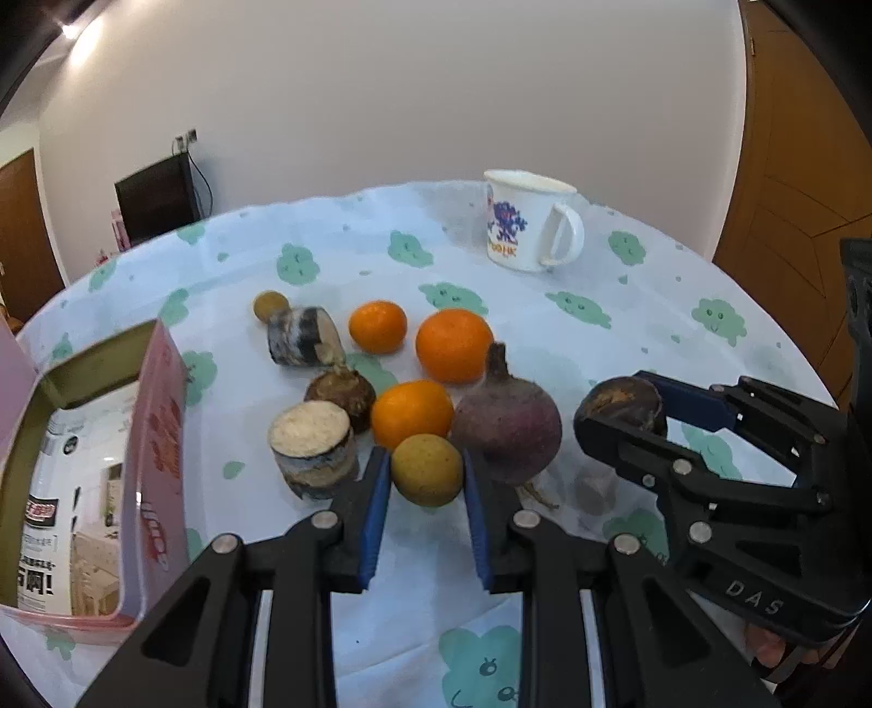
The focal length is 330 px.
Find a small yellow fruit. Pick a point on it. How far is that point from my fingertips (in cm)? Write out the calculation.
Where the fingertips would meet: pixel (426, 459), depth ≈ 13.1 cm
Small yellow fruit: pixel (427, 470), depth ≈ 10.5 cm
Ahead = object depth − fingertip depth = 10.5 − 13.1 = -2.6 cm
Right of the fingertips ≈ 0.0 cm
Down from the fingertips ≈ -0.3 cm
Distance = √(ahead² + right² + down²) = √((-2.6)² + 0.0² + (-0.3)²) = 2.6 cm
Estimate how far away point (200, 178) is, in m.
1.173
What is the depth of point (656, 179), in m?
0.884
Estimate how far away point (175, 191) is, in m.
1.113
